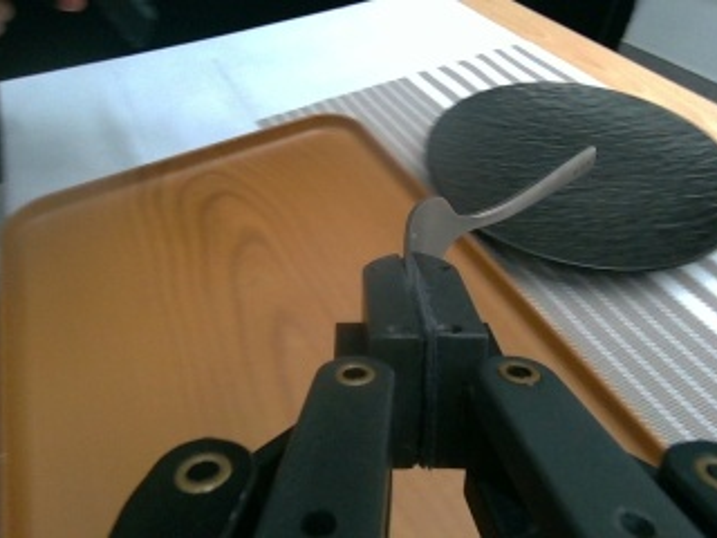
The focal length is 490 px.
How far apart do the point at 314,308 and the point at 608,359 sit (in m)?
0.161

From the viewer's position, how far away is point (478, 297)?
28.1 cm

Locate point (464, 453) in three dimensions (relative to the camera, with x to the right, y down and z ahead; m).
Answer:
(0.018, 0.031, 0.081)

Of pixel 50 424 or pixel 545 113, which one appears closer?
pixel 50 424

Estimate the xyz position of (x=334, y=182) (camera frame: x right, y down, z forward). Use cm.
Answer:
(-1.7, -6.3, 35.5)

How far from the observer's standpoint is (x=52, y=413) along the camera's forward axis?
244mm

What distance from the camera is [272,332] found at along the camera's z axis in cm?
27.1

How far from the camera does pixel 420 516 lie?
206 millimetres

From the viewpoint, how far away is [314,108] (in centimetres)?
42.8

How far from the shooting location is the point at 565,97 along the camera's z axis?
40.9 cm

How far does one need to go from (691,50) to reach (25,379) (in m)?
2.076

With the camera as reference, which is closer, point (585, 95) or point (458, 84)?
point (585, 95)

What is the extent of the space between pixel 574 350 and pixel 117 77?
1.538ft

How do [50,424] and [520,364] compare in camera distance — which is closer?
[520,364]

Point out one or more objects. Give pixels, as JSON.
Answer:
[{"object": "round dark slate plate", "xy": [603, 169]}]

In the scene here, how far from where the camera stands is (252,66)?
48.0cm

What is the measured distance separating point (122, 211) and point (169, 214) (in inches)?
1.37

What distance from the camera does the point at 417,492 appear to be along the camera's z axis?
213mm
